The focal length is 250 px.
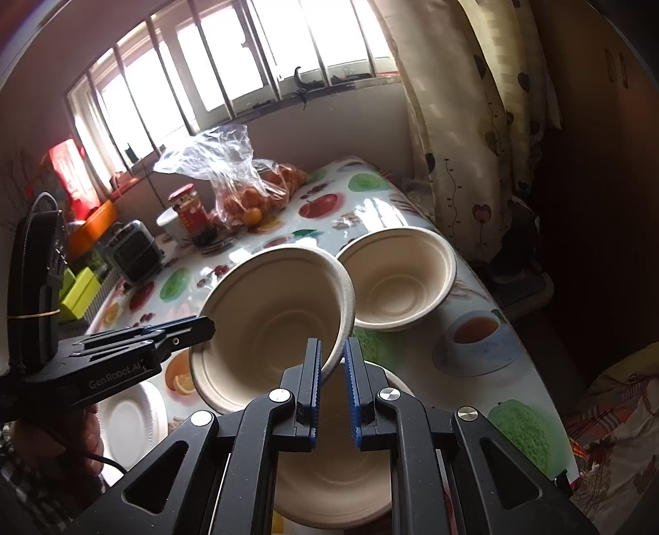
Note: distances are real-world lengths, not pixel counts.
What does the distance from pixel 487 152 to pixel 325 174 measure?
0.382 m

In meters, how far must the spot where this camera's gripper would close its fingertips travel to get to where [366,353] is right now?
0.120

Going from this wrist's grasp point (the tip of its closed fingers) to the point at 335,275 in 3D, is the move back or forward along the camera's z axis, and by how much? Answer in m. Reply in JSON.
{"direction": "forward", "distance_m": 0.032}

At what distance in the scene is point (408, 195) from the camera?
0.694 meters

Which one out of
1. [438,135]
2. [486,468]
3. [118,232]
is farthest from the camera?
[118,232]

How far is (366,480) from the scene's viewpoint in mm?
147

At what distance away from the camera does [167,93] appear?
0.484 metres

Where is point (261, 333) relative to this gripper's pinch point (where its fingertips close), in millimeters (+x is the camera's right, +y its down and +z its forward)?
(-57, 8, 72)

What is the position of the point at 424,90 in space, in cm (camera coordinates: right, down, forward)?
(18.3, -36.4, 36.2)

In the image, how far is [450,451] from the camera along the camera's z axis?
6.1cm

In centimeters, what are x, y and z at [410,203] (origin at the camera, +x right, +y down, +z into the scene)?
(14.3, -13.3, 41.3)

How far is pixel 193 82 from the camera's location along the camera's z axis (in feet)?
1.697

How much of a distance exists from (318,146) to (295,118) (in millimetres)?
107

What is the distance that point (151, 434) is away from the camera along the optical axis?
190 mm

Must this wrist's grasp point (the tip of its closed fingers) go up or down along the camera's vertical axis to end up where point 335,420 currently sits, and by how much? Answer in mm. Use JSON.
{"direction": "down", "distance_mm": 83}

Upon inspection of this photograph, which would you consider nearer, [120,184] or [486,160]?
[486,160]

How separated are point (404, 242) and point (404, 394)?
21.6cm

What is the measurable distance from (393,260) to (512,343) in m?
0.158

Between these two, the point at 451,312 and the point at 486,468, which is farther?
the point at 451,312

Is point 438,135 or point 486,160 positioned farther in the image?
point 438,135

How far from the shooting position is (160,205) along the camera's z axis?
0.694m

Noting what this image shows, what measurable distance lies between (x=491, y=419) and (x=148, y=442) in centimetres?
34.9

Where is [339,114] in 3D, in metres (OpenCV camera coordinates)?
(0.028, -0.455, 0.592)

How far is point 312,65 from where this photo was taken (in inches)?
21.56

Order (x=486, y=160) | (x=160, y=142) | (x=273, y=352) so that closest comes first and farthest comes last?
(x=273, y=352)
(x=486, y=160)
(x=160, y=142)

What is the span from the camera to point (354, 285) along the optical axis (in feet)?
0.921
